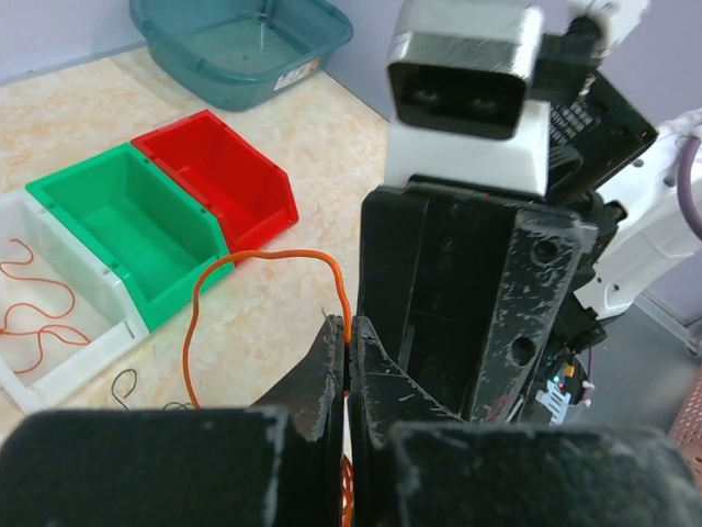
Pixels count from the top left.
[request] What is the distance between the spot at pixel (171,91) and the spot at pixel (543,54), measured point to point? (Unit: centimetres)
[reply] Roughly 70.2 cm.
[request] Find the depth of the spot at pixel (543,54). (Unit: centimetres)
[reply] 13.3 cm, roughly.
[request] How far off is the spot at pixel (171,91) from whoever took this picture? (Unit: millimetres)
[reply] Roughly 719 mm from the viewpoint.
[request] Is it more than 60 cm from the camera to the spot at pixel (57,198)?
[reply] no
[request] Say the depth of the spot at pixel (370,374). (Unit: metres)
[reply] About 0.098 m.
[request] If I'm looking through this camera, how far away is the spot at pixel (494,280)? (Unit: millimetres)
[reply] Estimated at 157 mm.
